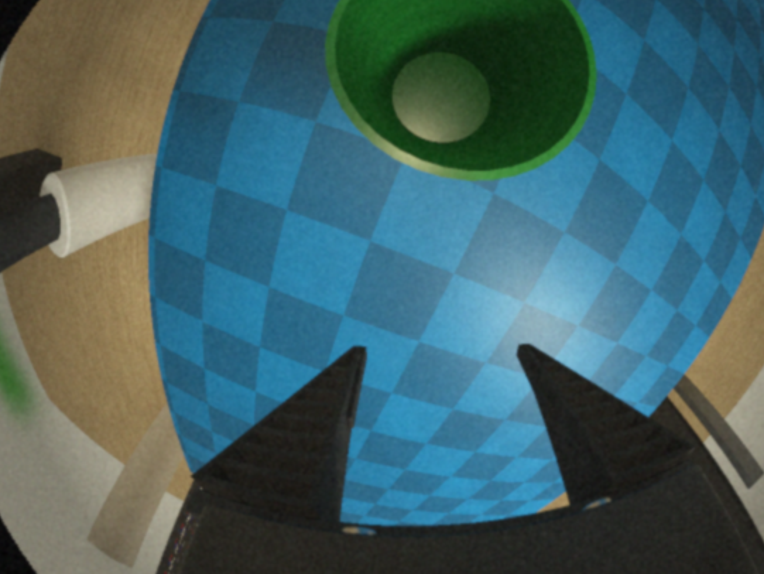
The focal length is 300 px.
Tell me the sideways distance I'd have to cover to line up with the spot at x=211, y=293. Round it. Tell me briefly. Estimate: 16 centimetres left.
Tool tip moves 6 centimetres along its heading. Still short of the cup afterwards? yes
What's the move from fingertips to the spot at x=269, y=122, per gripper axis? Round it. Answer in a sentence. Move 9 centimetres left, 9 centimetres up and 10 centimetres forward.
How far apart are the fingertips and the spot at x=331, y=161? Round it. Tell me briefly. Roughly 13 centimetres.
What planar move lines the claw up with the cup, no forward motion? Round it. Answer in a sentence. Go 2 centimetres right and 11 centimetres up.
